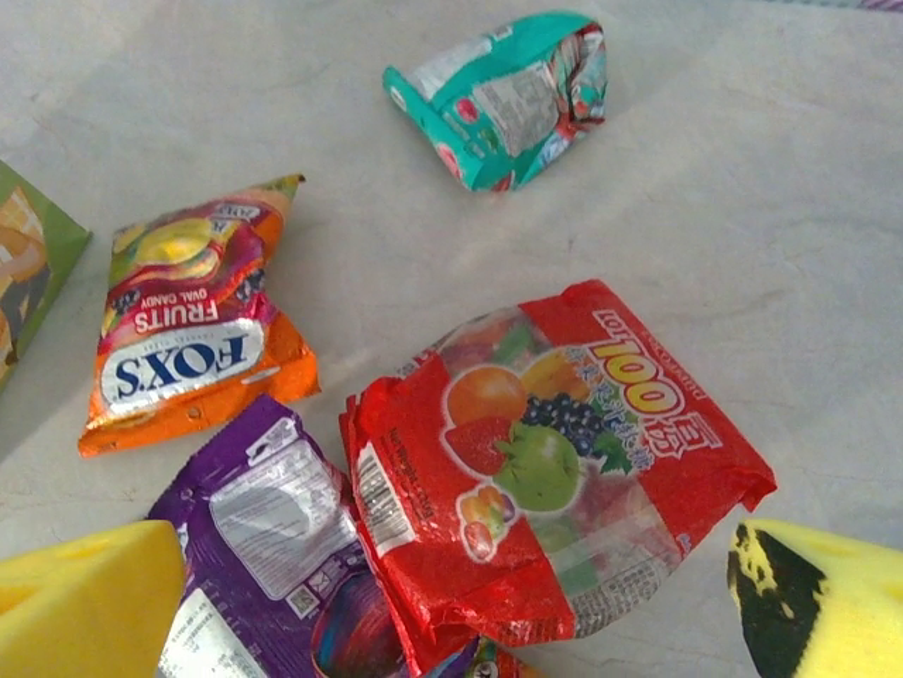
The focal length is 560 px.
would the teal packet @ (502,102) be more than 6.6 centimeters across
yes
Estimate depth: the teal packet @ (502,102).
34.0 centimeters
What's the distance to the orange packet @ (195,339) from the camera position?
29.7 centimeters
